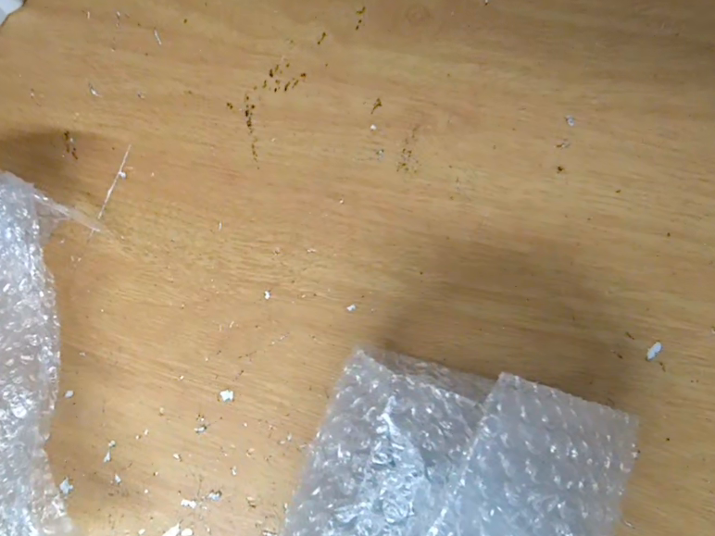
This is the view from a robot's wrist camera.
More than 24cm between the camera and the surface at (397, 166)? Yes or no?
Yes.
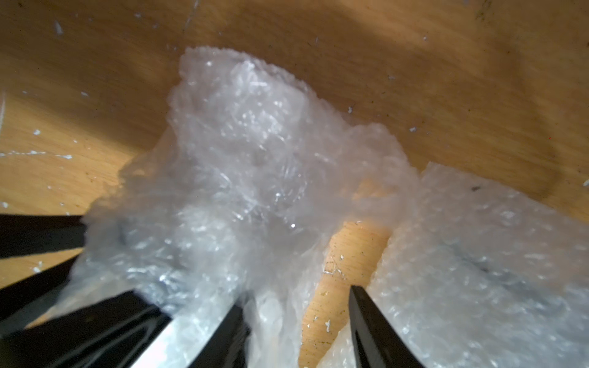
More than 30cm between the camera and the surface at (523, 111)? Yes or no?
No.
